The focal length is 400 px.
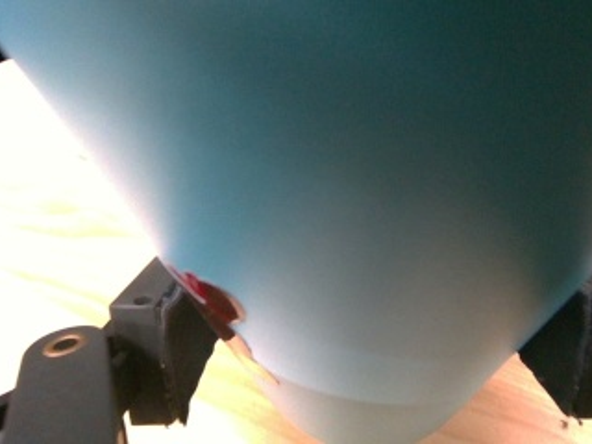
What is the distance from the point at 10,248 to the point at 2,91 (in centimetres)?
23.8

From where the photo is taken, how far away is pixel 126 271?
0.24m

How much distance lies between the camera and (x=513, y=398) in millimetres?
167

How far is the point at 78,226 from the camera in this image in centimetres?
26.9

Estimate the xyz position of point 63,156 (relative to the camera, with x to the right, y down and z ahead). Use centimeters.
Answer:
(-18.1, -5.2, 32.7)

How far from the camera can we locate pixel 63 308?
226 millimetres

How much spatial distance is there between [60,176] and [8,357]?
0.14 meters

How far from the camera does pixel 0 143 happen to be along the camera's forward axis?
0.35 metres

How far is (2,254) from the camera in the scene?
260 mm

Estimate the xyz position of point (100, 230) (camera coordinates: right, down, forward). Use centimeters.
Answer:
(-12.3, 0.5, 26.3)

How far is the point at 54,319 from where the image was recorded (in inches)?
8.75

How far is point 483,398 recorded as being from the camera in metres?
0.17

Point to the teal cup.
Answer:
(376, 185)
